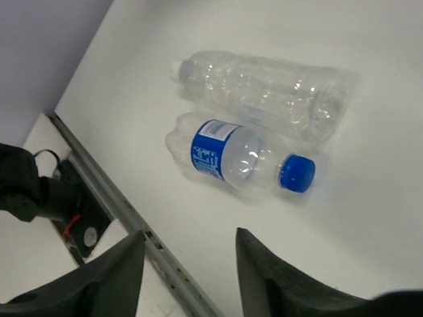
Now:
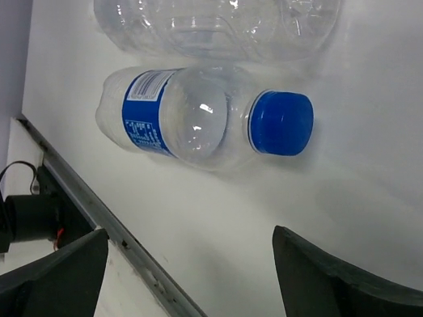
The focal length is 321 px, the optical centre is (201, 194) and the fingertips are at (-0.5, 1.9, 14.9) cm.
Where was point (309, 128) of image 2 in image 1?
[311, 180]
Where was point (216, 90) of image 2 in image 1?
[263, 145]
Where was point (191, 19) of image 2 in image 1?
[257, 103]
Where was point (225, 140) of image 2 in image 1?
[260, 175]
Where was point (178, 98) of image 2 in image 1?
[238, 143]
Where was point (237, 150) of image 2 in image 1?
[265, 182]
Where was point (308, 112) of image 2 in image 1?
[312, 171]
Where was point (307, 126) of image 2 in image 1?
[310, 179]
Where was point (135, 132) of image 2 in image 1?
[199, 155]
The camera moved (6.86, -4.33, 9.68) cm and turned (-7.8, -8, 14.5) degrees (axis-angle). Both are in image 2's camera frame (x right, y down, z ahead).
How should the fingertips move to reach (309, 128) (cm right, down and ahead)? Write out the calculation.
Match in image 1: (311, 180)
Lens distortion: small
Without the rotation = (311, 180) rotated by (7.8, 8, -14.5) degrees = (353, 98)
Disparity in x = 353 - 309 = 44 px
Pixels from centre = 353 - 201 = 152 px
Depth = (focal length * move right - pixels from centre * move ahead) / disparity = (321 * 6.86 - 152 * 9.68) / 44 = (2202.06 - 1471.36) / 44 = 730.7 / 44 = 16.6 cm
Right of the camera = (x - centre x) * depth / focal length = (309 - 201) * 16.6 / 321 = 5.6 cm
Down from the camera = (y - centre y) * depth / focal length = (128 - 194) * 16.6 / 321 = -3.4 cm
From the fingertips = (right, down, depth) - fingertips = (5.6, -3.4, 16.6) - (-0.5, 1.9, 14.9) = (6.1, -5.3, 1.7) cm
Would closing now pinch that exact spot? no
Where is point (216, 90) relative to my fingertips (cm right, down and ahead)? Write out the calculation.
Match in image 1: (263, 145)
Lens distortion: small
Without the rotation = (263, 145) rotated by (7.8, 8, -14.5) degrees = (292, 76)
Disparity in x = 292 - 216 = 76 px
Pixels from centre = 292 - 201 = 91 px
Depth = (focal length * move right - pixels from centre * move ahead) / disparity = (321 * 6.86 - 91 * 9.68) / 76 = (2202.06 - 880.88) / 76 = 1321.18 / 76 = 17.4 cm
Right of the camera = (x - centre x) * depth / focal length = (216 - 201) * 17.4 / 321 = 0.8 cm
Down from the camera = (y - centre y) * depth / focal length = (90 - 194) * 17.4 / 321 = -5.6 cm
From the fingertips = (right, down, depth) - fingertips = (0.8, -5.6, 17.4) - (-0.5, 1.9, 14.9) = (1.3, -7.5, 2.5) cm
Would closing now pinch that exact spot? no
